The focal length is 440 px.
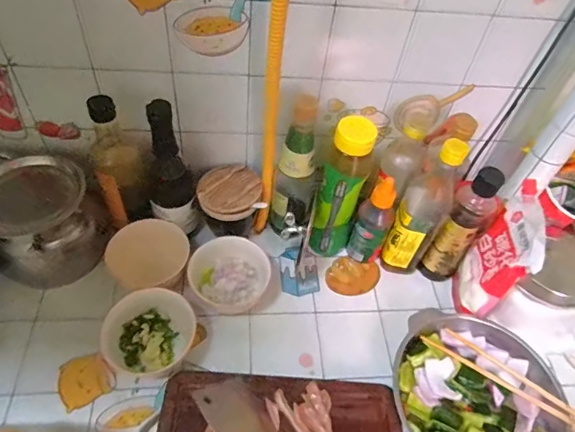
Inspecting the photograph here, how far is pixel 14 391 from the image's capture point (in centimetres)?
54.4

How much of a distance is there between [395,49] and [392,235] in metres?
0.262

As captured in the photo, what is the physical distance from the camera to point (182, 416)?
525mm

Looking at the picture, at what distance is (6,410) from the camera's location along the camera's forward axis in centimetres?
52.9

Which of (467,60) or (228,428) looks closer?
(228,428)

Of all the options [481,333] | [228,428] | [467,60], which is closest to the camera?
[228,428]

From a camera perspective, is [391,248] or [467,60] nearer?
[467,60]

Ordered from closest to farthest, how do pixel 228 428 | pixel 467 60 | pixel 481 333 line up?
pixel 228 428
pixel 467 60
pixel 481 333

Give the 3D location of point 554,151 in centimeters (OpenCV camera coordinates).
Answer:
(36.8, -8.9, 60.1)

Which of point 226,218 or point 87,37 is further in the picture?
point 226,218

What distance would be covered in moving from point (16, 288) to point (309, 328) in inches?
16.63

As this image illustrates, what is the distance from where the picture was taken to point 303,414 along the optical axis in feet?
1.752

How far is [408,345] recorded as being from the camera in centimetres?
61.9

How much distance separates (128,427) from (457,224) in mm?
511

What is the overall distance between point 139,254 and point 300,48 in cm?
38.0

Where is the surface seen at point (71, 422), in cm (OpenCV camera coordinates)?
(-26.0, 25.0, 52.7)

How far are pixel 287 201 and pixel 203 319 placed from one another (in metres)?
0.214

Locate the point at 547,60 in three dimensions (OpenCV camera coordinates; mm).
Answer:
(354, -212, 594)

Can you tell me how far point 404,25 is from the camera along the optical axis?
21.42 inches

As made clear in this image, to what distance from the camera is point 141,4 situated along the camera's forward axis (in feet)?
1.658

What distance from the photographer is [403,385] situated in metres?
0.584

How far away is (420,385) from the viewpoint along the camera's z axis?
1.908ft

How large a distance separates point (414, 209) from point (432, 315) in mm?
158
